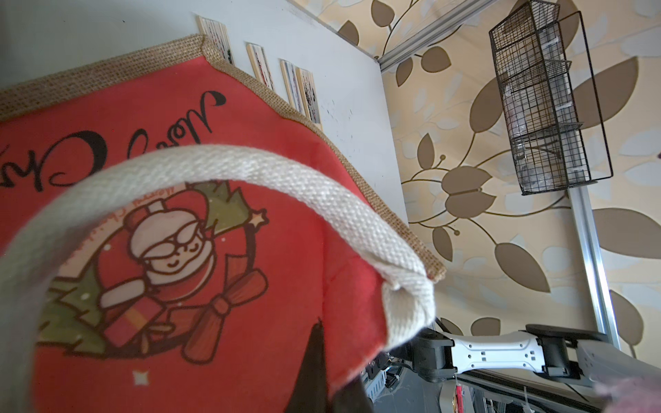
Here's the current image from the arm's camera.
**Question:** I'm trying to figure out if point <505, 237> or point <133, 31> is closer to the camera. Which?
(A) point <505, 237>
(B) point <133, 31>
**Answer:** B

**Question:** Report the depth value at point <347, 96>.
(A) 103.1 centimeters
(B) 60.3 centimeters
(C) 176.4 centimeters
**Answer:** B

**Question:** What's the straight distance from point <347, 96> over to point <472, 71>?
(A) 37.8 centimeters
(B) 74.5 centimeters
**Answer:** A

**Question:** Tell me the distance from the camera to point <593, 315>.
(A) 28.9 centimeters
(B) 54.5 centimeters
**Answer:** B

